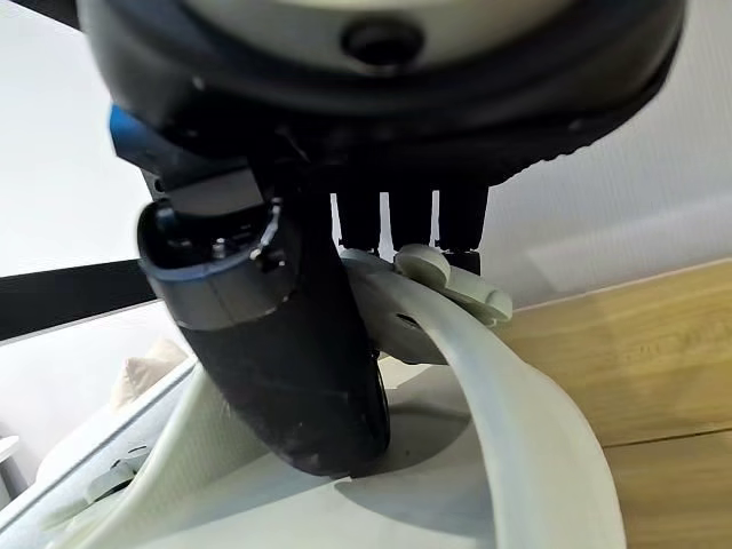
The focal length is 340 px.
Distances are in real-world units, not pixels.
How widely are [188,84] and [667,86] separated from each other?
216mm

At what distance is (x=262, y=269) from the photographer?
51 mm

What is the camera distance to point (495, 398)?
0.180 ft

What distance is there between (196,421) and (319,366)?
0.05 metres

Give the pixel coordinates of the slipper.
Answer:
(459,459)

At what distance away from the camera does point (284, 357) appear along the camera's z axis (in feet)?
0.20

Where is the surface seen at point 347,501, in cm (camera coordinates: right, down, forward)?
(-0.4, 5.6, 9.0)

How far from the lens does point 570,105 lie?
0.05 m

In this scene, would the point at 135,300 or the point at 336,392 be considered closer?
the point at 336,392

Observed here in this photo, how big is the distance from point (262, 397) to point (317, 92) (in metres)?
0.05

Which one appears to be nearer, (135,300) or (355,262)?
(355,262)

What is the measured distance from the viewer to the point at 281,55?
0.04m

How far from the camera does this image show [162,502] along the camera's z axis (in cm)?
9.7

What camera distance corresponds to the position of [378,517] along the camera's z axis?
0.09 metres

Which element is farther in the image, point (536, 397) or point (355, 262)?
point (355, 262)

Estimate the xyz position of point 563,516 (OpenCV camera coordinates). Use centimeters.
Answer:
(2.8, 3.3, 4.9)

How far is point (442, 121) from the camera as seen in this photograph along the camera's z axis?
5.1 centimetres

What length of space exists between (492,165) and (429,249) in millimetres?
30
